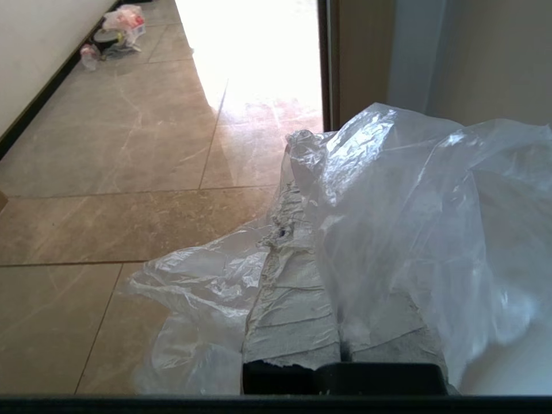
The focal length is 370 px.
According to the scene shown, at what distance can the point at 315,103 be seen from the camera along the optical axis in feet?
4.396

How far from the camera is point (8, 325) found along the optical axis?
889mm

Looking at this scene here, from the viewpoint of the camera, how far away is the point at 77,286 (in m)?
0.937

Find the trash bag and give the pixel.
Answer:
(427,230)

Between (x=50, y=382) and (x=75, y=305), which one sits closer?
(x=50, y=382)

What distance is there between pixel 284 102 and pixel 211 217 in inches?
22.52

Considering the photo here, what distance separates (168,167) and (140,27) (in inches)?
43.50

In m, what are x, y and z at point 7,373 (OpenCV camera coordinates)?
(-0.576, 0.357, 0.809)

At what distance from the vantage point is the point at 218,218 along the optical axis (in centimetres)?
102.8

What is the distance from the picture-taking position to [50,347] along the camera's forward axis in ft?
2.745

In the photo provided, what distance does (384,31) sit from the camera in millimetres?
491

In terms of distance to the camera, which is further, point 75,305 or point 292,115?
point 292,115

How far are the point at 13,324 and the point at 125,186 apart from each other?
0.464 meters

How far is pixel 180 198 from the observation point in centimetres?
109.9

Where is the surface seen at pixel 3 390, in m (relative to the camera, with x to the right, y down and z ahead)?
(-0.568, 0.383, 0.788)

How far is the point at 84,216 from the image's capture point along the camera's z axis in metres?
1.100

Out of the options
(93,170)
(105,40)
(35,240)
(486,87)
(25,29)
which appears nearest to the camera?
(486,87)

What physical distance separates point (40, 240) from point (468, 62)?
1117 millimetres
